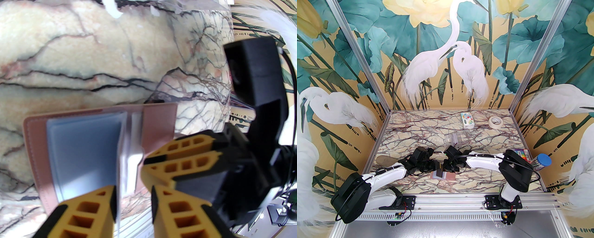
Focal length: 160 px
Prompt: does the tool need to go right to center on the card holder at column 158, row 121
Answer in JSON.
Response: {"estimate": true}

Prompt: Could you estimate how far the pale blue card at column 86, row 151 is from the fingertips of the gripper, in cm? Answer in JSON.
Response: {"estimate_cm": 3.7}

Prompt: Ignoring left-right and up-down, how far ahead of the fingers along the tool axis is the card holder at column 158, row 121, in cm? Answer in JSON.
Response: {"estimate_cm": 7.9}

